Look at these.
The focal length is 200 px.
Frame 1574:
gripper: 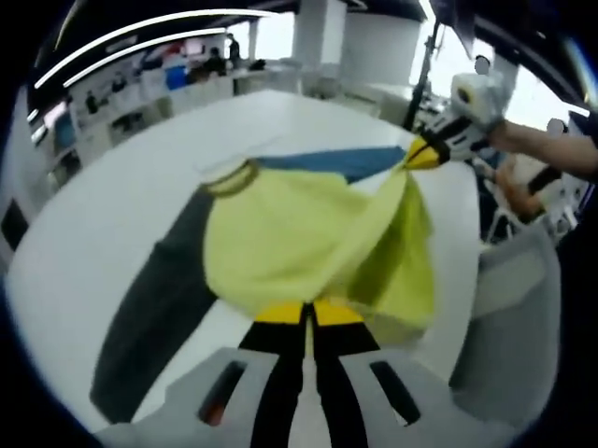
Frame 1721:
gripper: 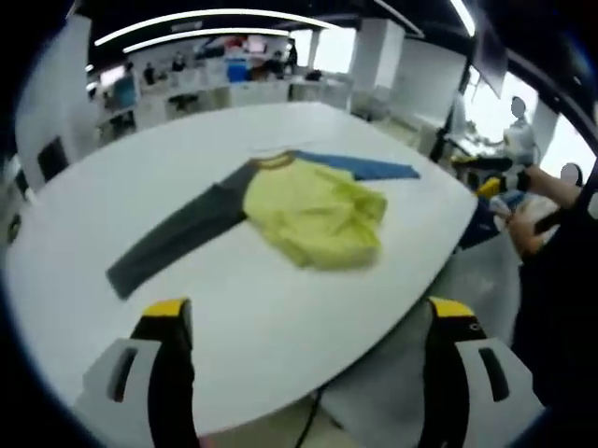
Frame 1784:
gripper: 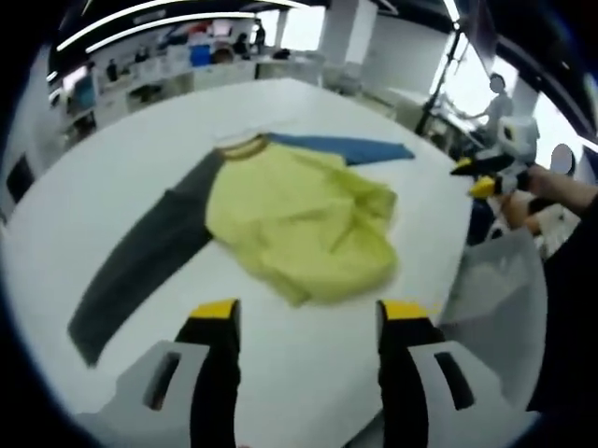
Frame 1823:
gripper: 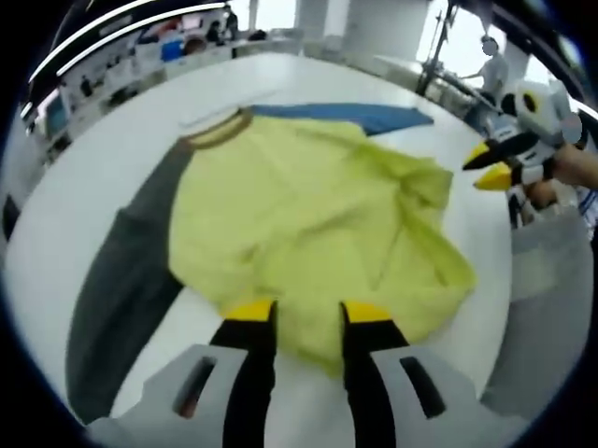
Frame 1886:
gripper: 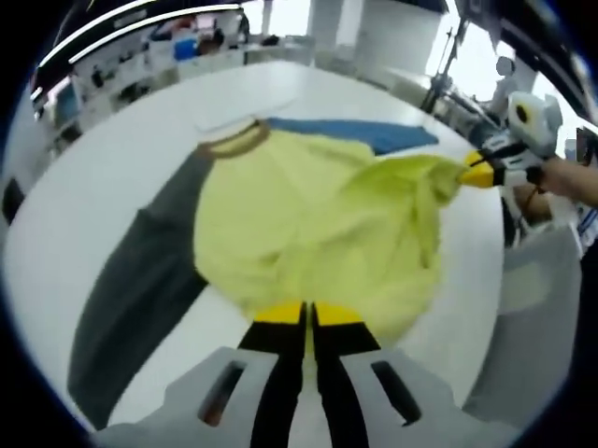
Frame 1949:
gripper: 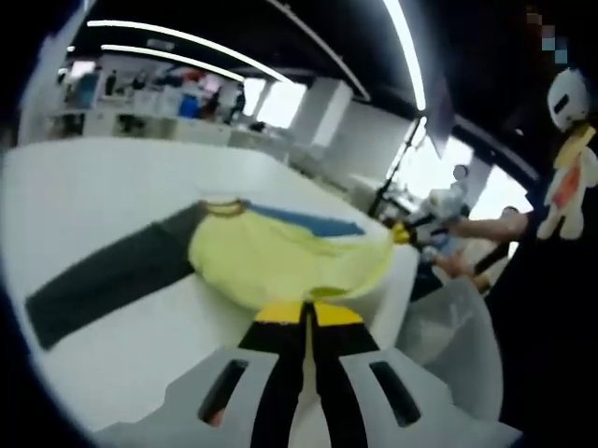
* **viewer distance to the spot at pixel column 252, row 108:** 5221 millimetres
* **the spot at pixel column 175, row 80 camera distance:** 3664 millimetres
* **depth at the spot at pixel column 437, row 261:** 1089 millimetres
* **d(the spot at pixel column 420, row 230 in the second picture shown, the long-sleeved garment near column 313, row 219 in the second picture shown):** 270 millimetres
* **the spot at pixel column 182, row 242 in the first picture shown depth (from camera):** 259 millimetres
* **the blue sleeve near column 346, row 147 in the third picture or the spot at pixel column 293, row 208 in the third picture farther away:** The blue sleeve near column 346, row 147 in the third picture
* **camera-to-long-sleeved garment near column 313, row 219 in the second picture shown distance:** 399 millimetres
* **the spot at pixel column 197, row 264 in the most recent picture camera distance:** 272 millimetres
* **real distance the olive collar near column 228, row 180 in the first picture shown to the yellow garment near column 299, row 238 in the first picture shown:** 196 millimetres
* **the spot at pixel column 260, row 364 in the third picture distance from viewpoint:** 166 millimetres
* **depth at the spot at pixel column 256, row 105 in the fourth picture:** 322 millimetres
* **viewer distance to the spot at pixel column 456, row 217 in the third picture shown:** 388 millimetres
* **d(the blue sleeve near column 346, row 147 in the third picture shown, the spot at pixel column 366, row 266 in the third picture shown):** 340 millimetres
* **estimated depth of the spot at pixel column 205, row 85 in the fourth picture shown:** 434 millimetres
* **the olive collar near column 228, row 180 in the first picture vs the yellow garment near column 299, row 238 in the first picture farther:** The olive collar
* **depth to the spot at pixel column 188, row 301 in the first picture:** 201 millimetres
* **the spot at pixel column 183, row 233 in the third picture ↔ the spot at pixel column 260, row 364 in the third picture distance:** 202 millimetres
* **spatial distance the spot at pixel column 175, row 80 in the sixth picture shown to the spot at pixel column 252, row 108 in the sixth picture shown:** 2669 millimetres
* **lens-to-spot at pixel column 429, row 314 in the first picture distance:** 209 millimetres
